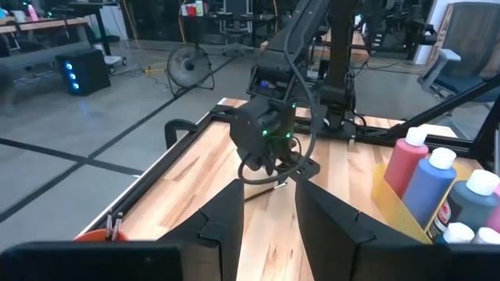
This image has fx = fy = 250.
Within the frame, could more equal-width items be lined up side by side to the right of the white cap at (443,156) than to its left?
Answer: No
To line the white cap at (443,156) up horizontally with the orange cup in the image, which way should it not slide, right or left?
Answer: Right
Which way, left or right, should a helper shove the orange cup, as seen by the camera, so the gap between it and the gripper shrinks?
Answer: Right
